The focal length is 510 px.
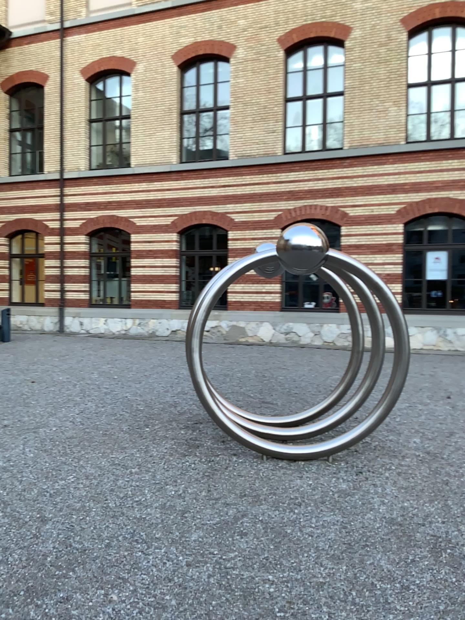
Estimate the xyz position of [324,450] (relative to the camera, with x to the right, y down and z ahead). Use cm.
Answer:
(87, 138, 479)

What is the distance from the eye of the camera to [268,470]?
14.5ft

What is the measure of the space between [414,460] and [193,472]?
1.98m

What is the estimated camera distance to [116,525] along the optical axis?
336 cm

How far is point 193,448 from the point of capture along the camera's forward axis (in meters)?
4.93

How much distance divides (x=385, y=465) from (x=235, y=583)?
7.30ft

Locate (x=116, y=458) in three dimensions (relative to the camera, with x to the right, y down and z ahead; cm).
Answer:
(-104, 139, 461)

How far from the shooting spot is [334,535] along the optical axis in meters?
3.28

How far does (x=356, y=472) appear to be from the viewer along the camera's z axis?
4.36 m

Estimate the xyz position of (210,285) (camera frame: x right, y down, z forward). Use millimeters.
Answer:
(-197, -165, 4859)

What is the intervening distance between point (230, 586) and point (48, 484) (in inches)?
75.8

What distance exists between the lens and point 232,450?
4895 mm

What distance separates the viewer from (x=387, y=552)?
121 inches

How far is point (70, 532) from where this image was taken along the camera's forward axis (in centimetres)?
325

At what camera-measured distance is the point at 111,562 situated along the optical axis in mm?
2922
